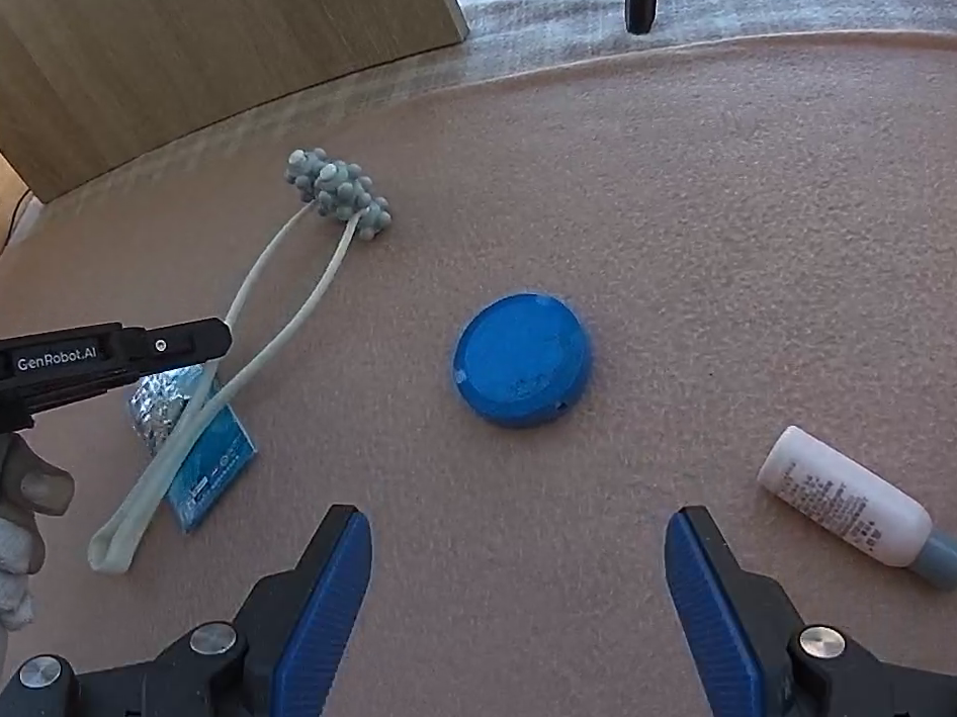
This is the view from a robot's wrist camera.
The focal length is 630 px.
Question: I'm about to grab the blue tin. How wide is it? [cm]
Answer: Roughly 5.0 centimeters

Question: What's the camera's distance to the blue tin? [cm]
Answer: Roughly 22.0 centimeters

